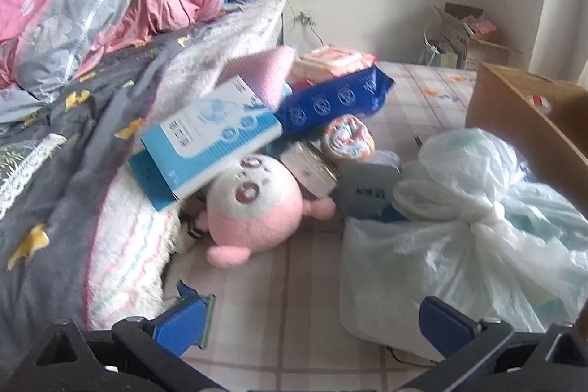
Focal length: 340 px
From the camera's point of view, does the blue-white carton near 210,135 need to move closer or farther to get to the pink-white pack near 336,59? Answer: farther
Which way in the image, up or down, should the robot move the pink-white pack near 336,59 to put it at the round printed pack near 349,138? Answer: down
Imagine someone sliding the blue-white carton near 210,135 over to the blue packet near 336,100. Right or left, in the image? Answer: right
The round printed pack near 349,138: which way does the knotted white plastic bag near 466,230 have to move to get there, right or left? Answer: left
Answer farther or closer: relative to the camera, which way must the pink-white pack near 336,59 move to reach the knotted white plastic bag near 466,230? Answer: closer
